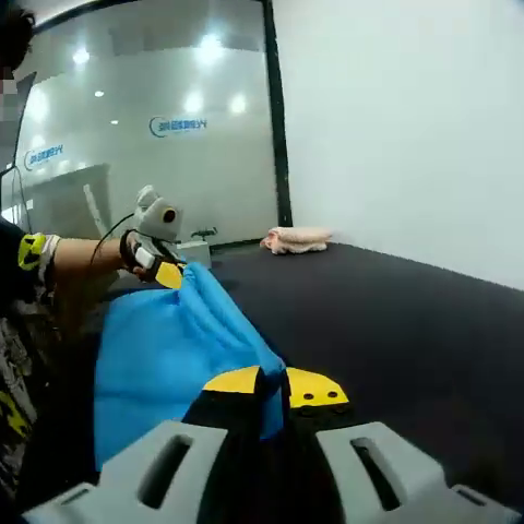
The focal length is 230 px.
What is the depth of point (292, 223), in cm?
100.7
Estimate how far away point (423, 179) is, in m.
0.411
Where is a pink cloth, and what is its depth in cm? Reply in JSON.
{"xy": [297, 239], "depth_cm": 63.3}
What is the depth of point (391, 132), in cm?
45.0
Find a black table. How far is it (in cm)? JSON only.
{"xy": [452, 338], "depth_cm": 18.8}
